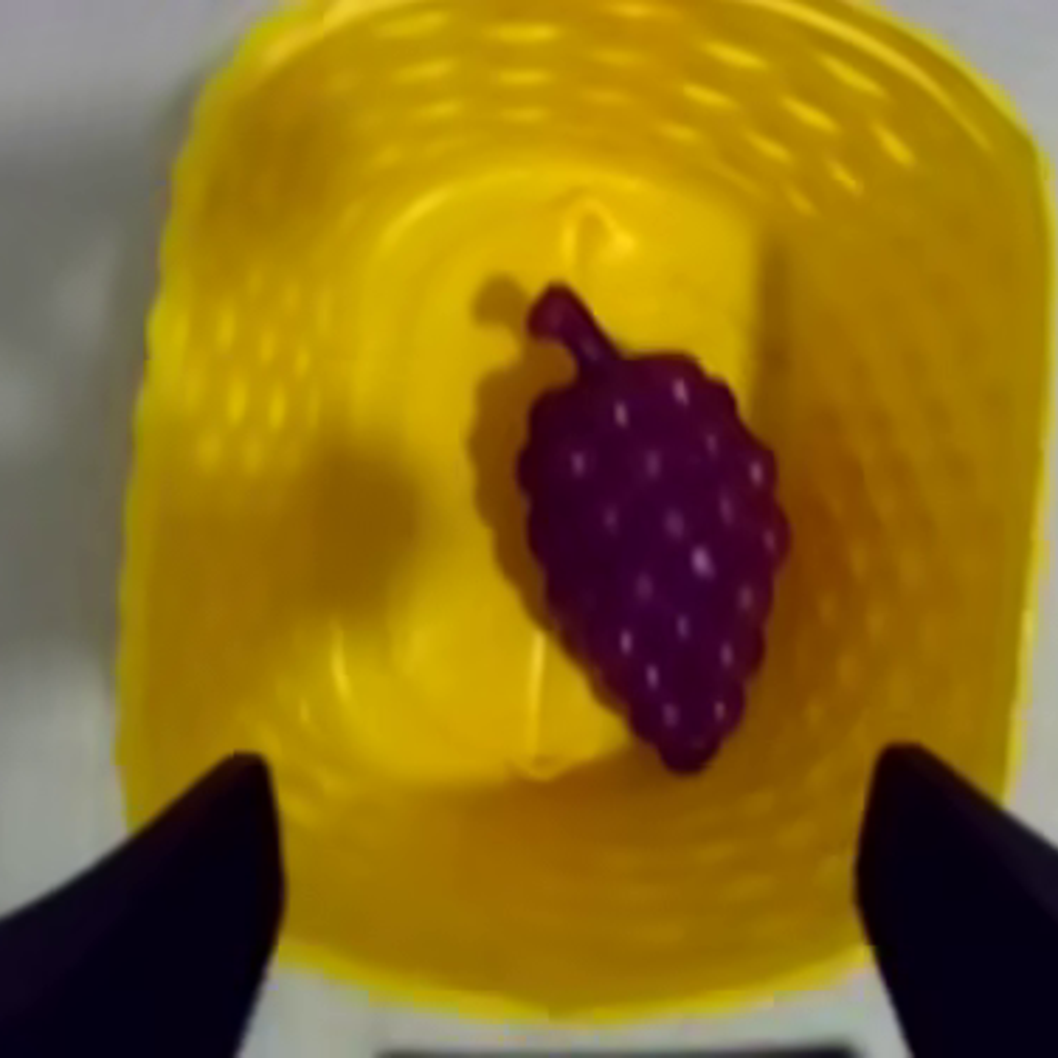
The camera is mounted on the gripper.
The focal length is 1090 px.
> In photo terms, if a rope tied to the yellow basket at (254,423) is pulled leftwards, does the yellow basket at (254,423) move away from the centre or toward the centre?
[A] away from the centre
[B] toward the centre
A
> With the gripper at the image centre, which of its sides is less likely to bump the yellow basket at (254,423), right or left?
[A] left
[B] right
B
